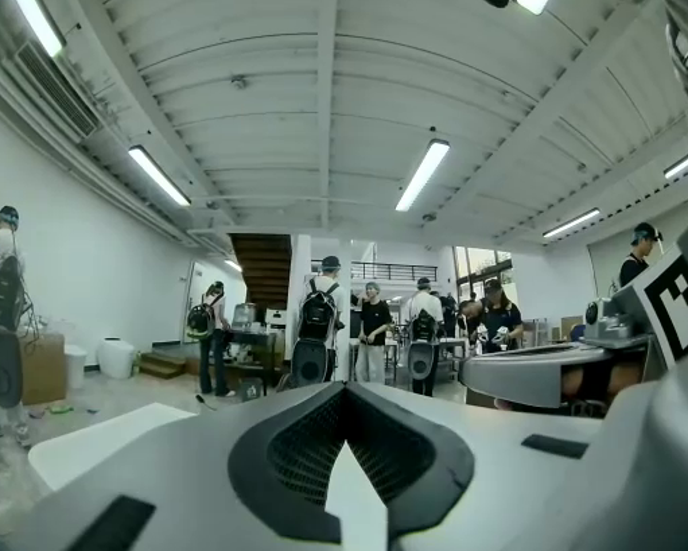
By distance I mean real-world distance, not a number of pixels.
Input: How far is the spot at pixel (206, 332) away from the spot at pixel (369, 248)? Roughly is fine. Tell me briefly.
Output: 4.5 m
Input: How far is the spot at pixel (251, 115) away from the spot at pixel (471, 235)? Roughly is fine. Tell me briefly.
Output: 4.4 m
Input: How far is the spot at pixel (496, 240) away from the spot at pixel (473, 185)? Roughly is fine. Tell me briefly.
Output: 2.4 m
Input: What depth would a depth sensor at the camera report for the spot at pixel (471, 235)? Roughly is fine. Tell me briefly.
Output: Roughly 3.9 m from the viewpoint.
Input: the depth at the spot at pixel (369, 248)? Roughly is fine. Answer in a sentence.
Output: The depth is 5.7 m.
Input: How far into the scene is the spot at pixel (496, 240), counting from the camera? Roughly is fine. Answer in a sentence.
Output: That's 3.9 m.
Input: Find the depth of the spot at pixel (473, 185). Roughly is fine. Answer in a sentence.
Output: That's 2.3 m.
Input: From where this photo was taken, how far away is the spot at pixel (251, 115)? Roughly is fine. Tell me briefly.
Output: Depth: 1.6 m.
